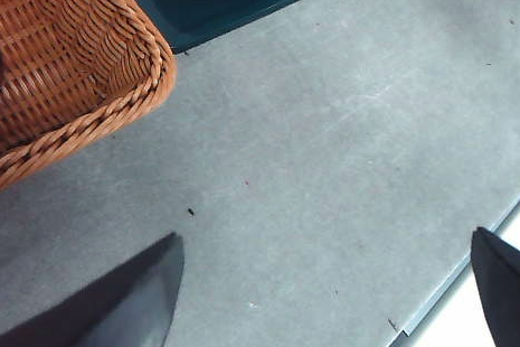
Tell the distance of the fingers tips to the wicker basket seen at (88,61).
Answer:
0.28 metres
